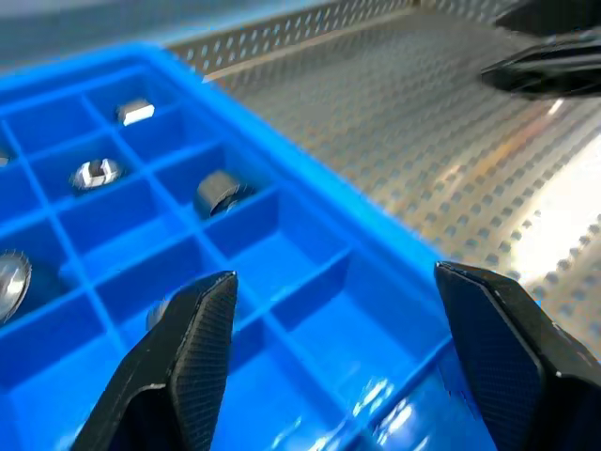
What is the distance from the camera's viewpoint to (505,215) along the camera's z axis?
253 millimetres

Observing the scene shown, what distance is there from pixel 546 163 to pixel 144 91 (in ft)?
1.05

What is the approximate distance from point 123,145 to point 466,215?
225mm

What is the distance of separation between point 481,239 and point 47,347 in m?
0.24

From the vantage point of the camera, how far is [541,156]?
0.30 metres

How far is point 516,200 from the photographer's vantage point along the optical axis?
263 millimetres

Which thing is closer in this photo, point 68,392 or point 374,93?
point 68,392

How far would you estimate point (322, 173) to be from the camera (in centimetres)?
18.3

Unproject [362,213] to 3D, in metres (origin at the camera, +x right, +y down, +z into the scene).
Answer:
(0.028, -0.006, 0.164)

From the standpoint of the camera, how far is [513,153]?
0.30m

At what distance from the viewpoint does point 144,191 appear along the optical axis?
0.21 m

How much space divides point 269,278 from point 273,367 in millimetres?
50

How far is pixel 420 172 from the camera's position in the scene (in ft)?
0.92

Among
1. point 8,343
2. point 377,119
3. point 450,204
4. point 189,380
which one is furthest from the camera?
point 377,119

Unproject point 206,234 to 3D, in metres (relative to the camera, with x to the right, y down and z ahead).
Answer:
(-0.047, 0.003, 0.185)

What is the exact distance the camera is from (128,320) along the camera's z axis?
0.596 feet

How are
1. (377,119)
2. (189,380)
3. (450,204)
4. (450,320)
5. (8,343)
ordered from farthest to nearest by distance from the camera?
(377,119) > (450,204) > (8,343) > (450,320) > (189,380)

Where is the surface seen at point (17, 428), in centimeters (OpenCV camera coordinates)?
(-11.8, 8.4, 15.2)

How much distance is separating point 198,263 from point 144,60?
173 mm

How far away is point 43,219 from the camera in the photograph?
0.18m

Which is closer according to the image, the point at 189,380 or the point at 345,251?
the point at 189,380

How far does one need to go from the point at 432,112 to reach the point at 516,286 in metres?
0.29

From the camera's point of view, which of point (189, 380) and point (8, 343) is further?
point (8, 343)
